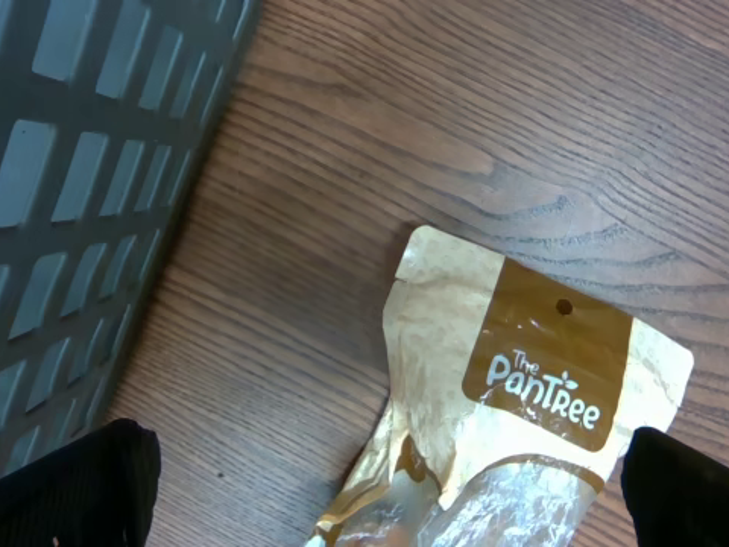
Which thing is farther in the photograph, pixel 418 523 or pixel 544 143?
pixel 544 143

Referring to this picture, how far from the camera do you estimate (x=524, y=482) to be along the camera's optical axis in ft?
0.69

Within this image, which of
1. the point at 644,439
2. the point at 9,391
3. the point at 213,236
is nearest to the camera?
the point at 644,439

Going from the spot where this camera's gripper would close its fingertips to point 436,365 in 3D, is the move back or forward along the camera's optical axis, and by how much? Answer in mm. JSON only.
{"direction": "forward", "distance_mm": 116}

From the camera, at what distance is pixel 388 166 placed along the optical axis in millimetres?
245

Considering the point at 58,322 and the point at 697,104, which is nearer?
the point at 58,322

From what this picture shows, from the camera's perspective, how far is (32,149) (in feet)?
0.37

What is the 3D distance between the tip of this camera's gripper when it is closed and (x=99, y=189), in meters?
0.11

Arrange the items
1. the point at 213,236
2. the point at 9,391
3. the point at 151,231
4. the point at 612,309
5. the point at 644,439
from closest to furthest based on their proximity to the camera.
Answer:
the point at 644,439
the point at 9,391
the point at 151,231
the point at 612,309
the point at 213,236

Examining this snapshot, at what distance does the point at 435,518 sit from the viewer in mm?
211

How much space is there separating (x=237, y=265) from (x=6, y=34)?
0.17m

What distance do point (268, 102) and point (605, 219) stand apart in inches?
6.94

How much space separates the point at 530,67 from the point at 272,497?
0.26 metres

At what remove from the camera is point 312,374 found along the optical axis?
0.26m

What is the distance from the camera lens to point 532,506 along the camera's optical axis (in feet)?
0.69

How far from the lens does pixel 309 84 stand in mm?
244

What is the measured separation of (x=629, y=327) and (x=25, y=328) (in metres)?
0.23

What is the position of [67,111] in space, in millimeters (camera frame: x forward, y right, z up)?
(119, -70, 38)

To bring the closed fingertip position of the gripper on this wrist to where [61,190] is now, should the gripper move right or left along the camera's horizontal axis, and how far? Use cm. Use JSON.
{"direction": "left", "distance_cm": 8.2}

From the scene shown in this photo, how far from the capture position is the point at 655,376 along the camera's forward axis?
0.731ft

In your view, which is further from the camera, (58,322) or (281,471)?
(281,471)

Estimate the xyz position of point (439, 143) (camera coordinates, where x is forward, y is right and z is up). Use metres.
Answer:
(0.241, 0.037, 0.064)

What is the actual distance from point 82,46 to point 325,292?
16.2 centimetres

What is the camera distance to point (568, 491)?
21.0 cm

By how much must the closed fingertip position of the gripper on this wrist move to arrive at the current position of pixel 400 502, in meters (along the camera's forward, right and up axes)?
(0.137, 0.014, -0.074)

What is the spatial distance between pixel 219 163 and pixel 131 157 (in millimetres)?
97

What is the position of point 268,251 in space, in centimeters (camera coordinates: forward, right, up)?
(25.7, -4.9, 1.1)
